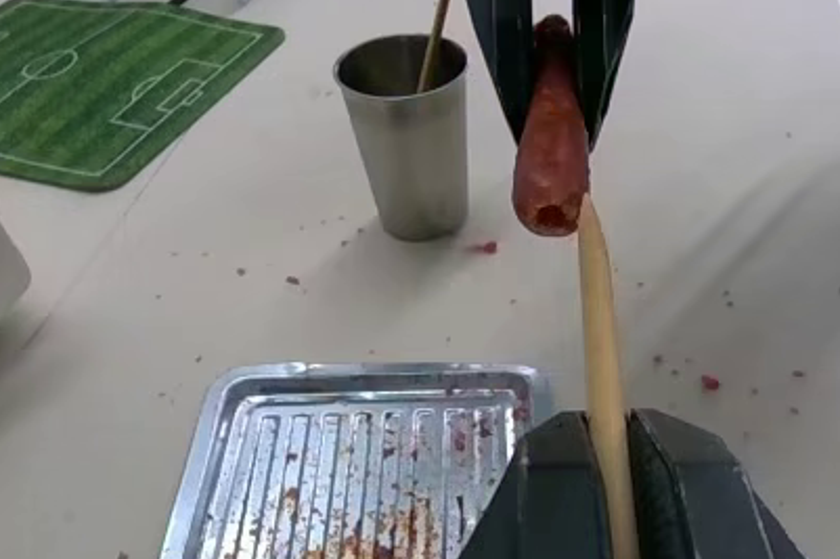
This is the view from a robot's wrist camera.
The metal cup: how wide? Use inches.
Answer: 1.9
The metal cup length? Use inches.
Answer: 3.7
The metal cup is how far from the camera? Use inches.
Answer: 14.1
